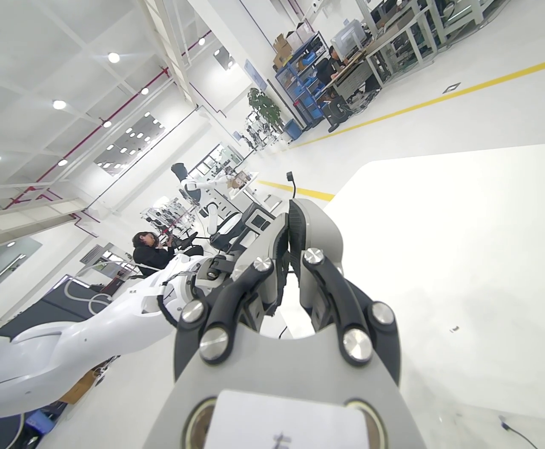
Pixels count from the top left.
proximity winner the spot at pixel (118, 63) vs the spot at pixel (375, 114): spot at pixel (375, 114)
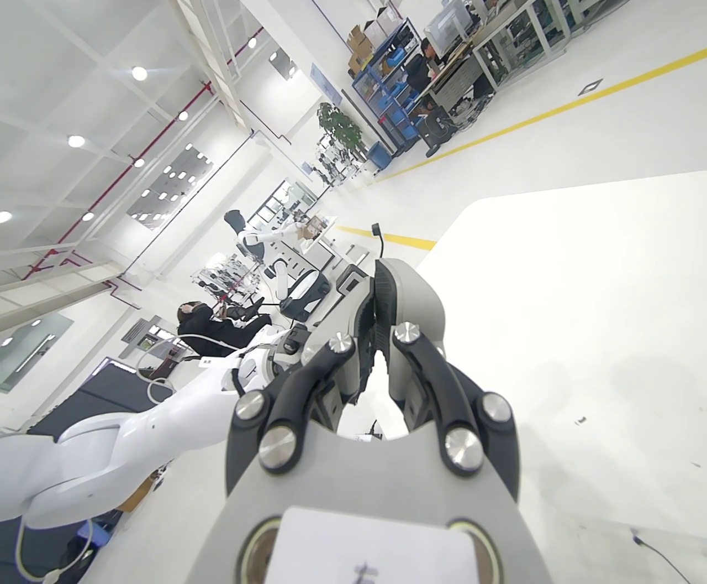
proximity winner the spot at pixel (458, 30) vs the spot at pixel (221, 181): spot at pixel (458, 30)
